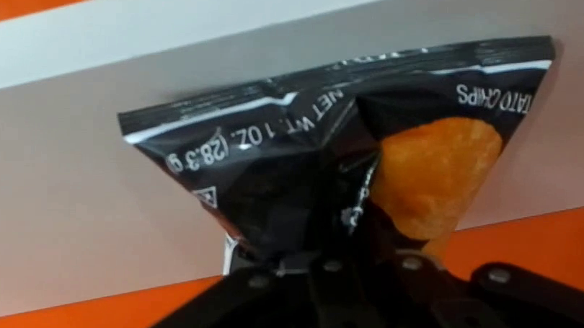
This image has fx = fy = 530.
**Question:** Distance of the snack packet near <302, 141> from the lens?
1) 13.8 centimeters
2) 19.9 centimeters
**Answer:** 1

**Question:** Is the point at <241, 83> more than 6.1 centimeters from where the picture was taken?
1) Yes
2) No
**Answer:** 1

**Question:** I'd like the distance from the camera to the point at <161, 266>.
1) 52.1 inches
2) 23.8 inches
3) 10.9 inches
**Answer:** 3

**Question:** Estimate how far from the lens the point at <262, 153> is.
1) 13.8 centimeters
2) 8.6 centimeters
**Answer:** 1

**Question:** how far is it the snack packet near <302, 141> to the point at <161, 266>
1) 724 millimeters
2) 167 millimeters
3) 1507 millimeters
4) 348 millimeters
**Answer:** 2

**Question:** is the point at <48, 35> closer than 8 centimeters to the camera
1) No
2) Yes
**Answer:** 1

